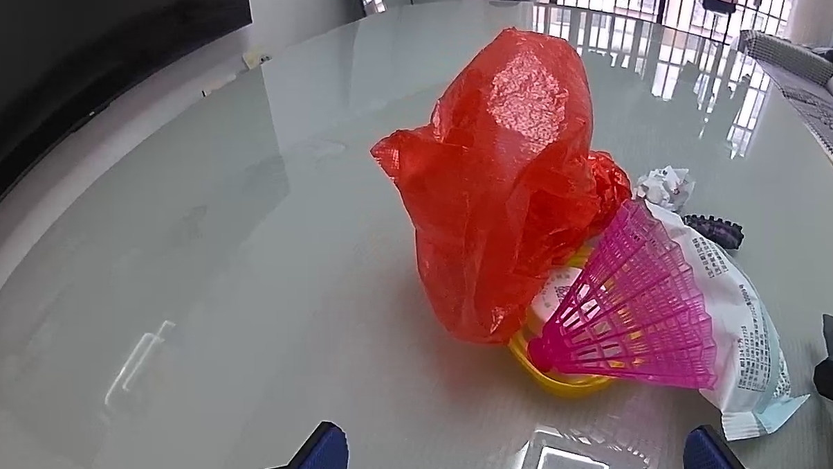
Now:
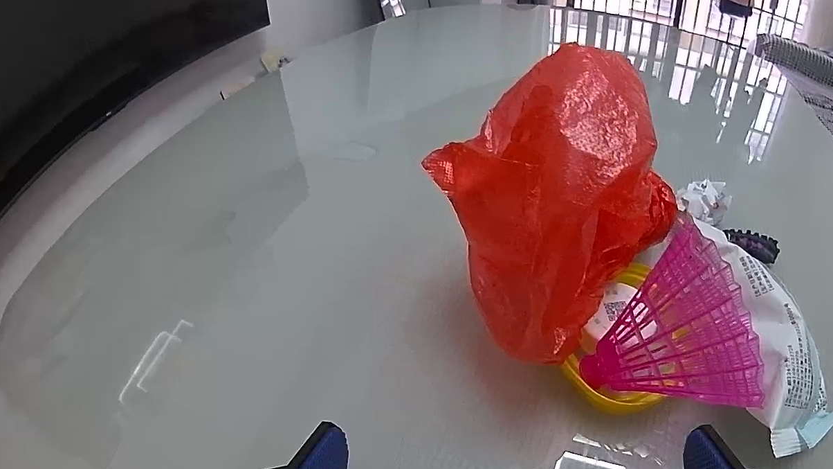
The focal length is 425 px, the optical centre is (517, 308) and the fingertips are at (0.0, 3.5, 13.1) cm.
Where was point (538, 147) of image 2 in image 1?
[472, 129]
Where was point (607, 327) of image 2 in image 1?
[554, 309]
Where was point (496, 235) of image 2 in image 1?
[438, 218]
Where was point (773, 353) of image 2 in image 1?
[727, 335]
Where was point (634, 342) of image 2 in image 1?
[580, 323]
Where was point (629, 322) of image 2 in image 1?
[575, 304]
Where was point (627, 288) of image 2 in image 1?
[576, 271]
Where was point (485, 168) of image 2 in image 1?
[428, 153]
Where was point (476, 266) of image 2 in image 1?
[422, 250]
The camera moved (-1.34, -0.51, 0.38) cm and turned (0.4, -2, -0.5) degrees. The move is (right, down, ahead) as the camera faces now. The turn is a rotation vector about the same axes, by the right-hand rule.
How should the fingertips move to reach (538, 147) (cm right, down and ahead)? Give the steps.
Same point in image 1: (472, 129)
Lens distortion: too large to triangulate
Depth ≈ 11.7 cm
Right of the camera ≈ 0.6 cm
Down from the camera ≈ -4.7 cm
From the fingertips = (right, down, depth) - fingertips = (0.6, -4.7, 11.7) - (0.0, 3.5, 13.1) = (0.6, -8.2, -1.4) cm
Between the fingers? no
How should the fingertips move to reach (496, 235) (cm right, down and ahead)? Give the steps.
Same point in image 1: (438, 218)
Lens distortion: small
Corrected for the turn = (438, 218) rotated by (-0.4, 2, 0.5) degrees = (454, 221)
Disparity in x = 454 - 496 = -42 px
Pixels from centre = 454 - 517 = -63 px
Depth = (focal length × move right - pixels from centre × move ahead) / disparity = (425 × (-1.34) - (-63) × 0.38) / (-42) = (-569.5 - (-23.94)) / (-42) = -545.56 / (-42) = 13.0 cm
Right of the camera = (x - centre x) × depth / focal length = (496 - 517) × 13.0 / 425 = -0.6 cm
Down from the camera = (y - centre y) × depth / focal length = (235 - 308) × 13.0 / 425 = -2.2 cm
From the fingertips = (right, down, depth) - fingertips = (-0.6, -2.2, 13.0) - (0.0, 3.5, 13.1) = (-0.6, -5.7, -0.1) cm
Between the fingers? no
